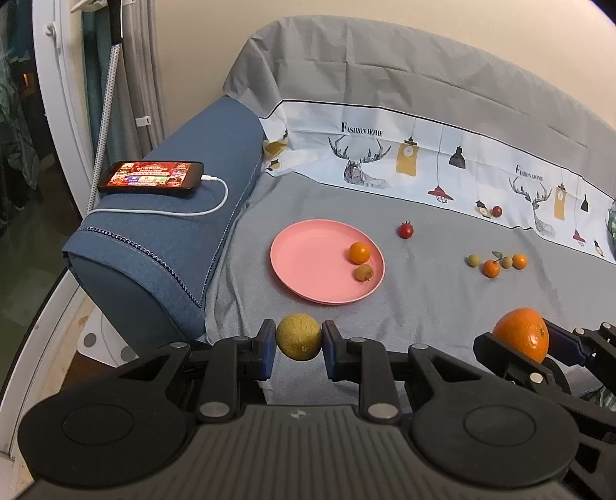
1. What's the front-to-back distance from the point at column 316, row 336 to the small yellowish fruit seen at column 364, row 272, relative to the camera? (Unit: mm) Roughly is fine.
342 mm.
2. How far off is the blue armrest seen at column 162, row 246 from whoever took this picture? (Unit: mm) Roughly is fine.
317 mm.
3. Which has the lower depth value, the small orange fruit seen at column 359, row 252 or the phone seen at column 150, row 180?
The phone.
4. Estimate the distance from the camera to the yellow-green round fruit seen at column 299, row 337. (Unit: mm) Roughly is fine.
132 mm.
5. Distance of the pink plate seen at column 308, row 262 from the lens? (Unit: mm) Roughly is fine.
502 mm.
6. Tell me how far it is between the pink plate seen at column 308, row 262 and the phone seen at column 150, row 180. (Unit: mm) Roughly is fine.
294 mm.
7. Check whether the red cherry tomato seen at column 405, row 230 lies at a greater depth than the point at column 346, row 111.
No.
